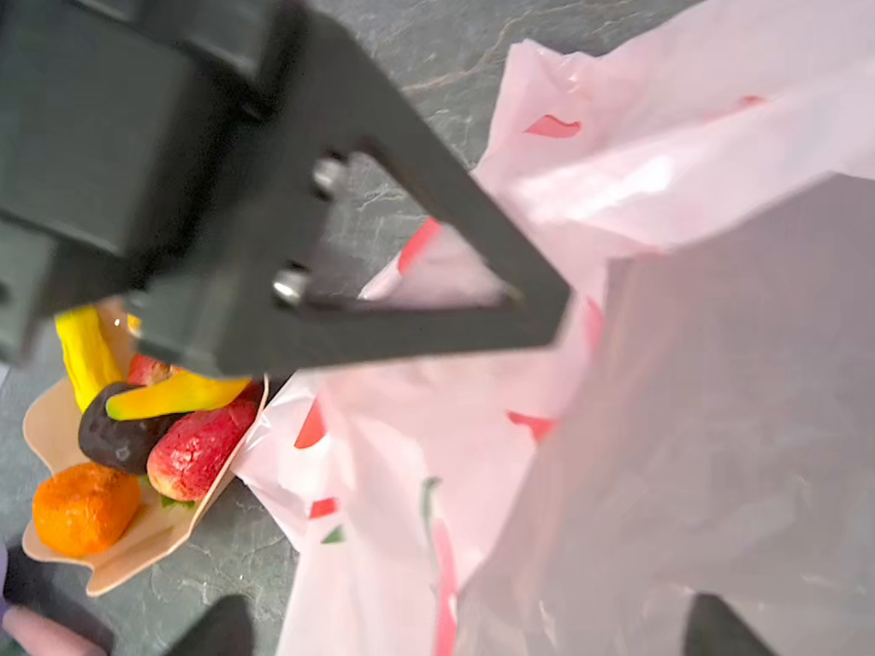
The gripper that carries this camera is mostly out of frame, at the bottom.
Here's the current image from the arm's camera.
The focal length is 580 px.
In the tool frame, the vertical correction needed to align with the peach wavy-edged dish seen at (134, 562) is 19.9 cm down.
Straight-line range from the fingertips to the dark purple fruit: 33.2 cm.
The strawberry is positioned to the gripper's left.
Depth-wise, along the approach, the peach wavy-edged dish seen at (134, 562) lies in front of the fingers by 18.5 cm.
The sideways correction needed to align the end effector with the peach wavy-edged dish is 20.0 cm left.
